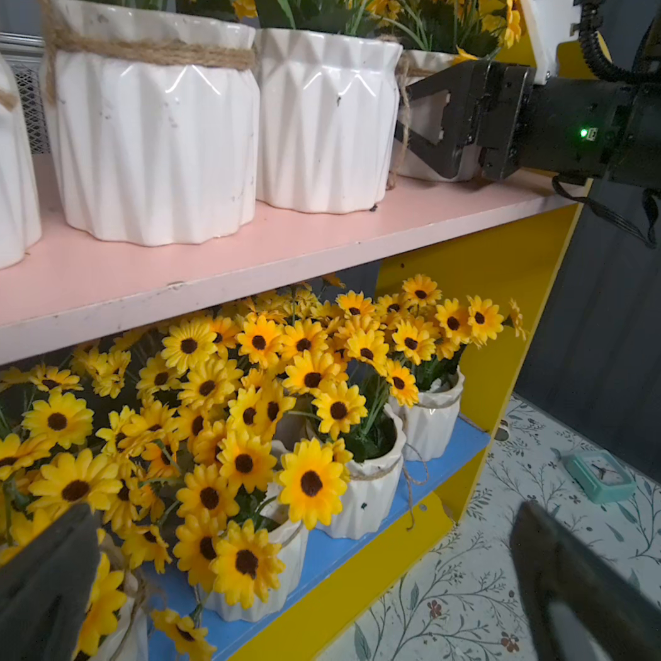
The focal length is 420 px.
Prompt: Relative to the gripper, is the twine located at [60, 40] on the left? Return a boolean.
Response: True

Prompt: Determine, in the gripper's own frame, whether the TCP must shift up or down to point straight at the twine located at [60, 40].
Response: Up

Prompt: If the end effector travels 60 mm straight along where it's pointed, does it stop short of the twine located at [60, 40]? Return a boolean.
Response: True

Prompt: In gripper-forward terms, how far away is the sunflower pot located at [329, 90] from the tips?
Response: 159 mm

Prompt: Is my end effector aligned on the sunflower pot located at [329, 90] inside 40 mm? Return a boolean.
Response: False

